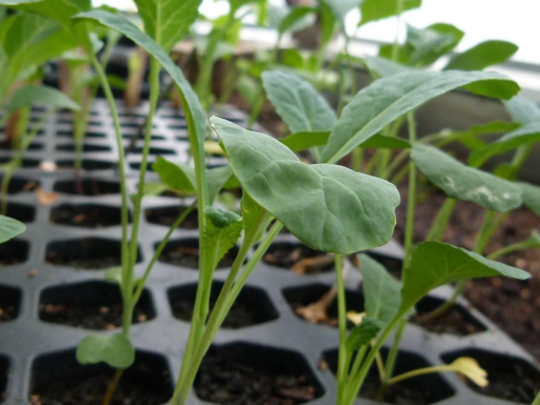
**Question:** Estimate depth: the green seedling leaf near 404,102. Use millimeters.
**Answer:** Around 134 millimeters

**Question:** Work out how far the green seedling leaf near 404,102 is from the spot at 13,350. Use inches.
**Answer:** Around 5.3 inches

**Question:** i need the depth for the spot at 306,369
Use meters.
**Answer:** Around 0.205 meters

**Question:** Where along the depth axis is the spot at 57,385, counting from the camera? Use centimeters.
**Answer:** Around 19.2 centimeters

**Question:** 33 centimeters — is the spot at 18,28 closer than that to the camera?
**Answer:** Yes

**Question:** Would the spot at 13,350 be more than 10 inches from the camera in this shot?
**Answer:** No

